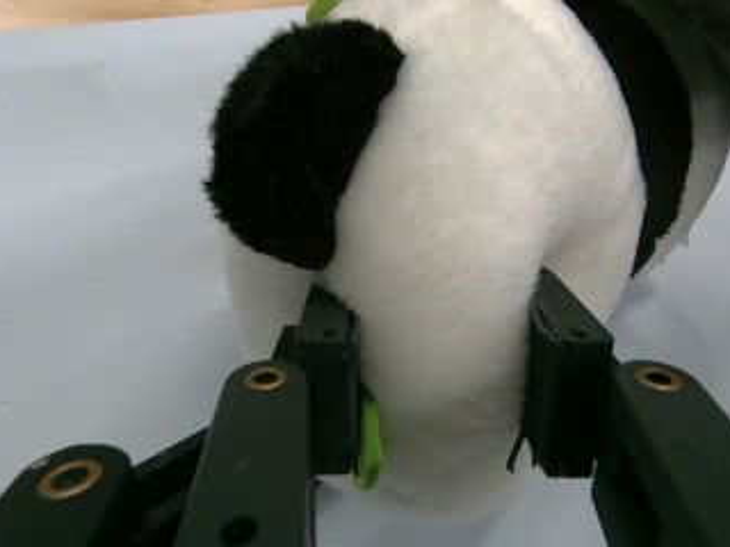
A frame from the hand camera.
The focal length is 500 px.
Compare the spot at (687, 30) with the spot at (461, 427): which one is closer to the camera?
The spot at (461, 427).

Need depth of the spot at (67, 96) from the camera. Answer in centimeters.
24.1 centimetres.

Could you estimate how far the black ear at (297, 137) is from the camera? Answer in centimeters.
9.4 centimetres.

What depth would a depth sensor at the camera report for the spot at (96, 235)? Answer in centimeters.
19.9 centimetres.

